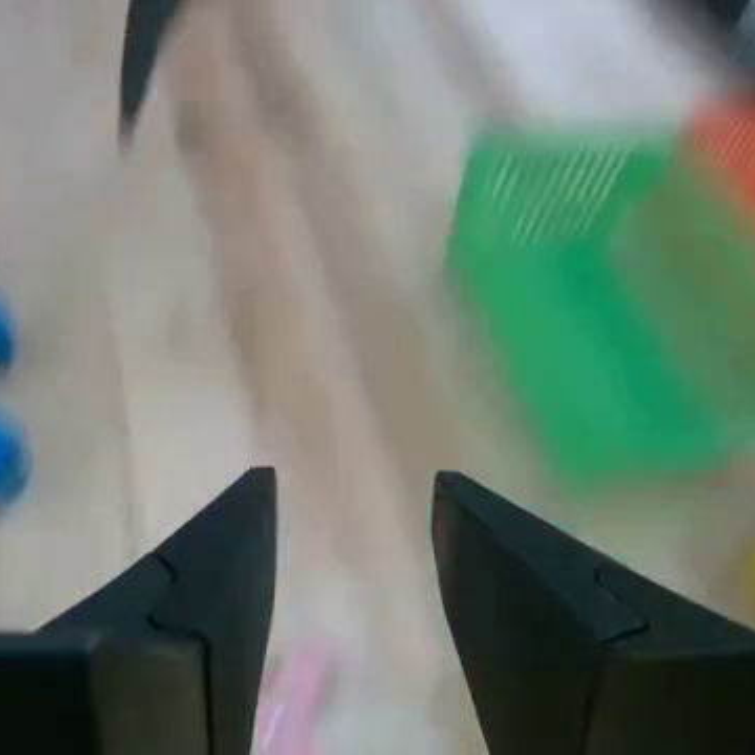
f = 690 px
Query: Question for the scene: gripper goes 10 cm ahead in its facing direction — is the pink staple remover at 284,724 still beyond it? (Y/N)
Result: N
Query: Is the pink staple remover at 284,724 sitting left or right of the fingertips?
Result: left
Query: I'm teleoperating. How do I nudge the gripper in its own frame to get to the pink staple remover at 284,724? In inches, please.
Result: left: 0.5 in; down: 4.4 in; forward: 2.3 in
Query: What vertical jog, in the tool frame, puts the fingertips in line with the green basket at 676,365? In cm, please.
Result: down: 4.7 cm
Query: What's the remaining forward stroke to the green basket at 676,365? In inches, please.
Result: 7.8 in
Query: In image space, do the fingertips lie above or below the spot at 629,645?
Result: above
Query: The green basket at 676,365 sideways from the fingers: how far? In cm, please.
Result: right: 16.5 cm
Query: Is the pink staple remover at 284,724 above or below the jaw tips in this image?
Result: below
